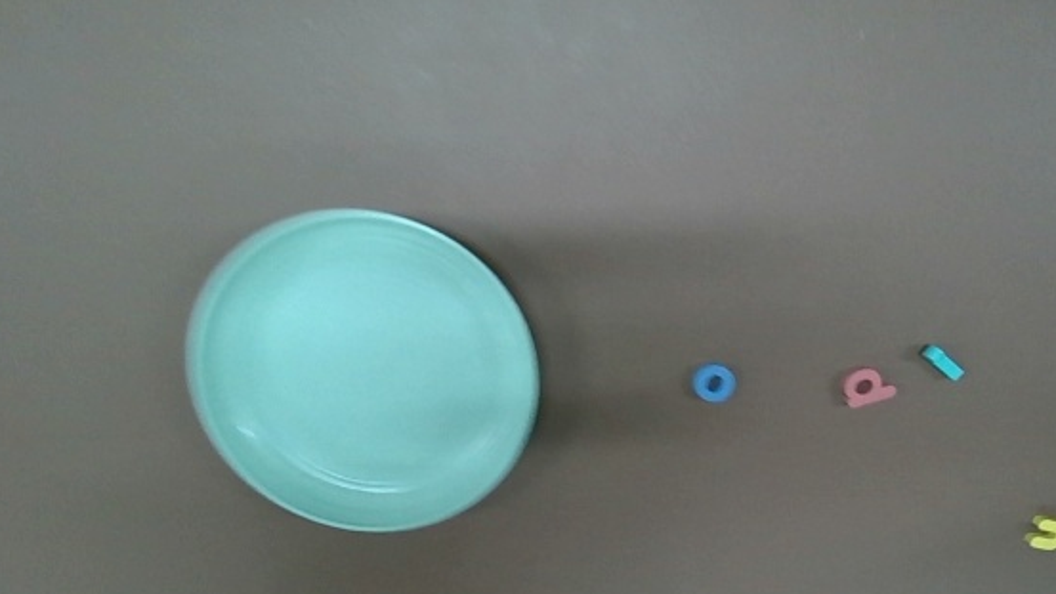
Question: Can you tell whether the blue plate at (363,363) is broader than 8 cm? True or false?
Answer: True

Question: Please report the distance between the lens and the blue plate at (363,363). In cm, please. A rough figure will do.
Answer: 45 cm

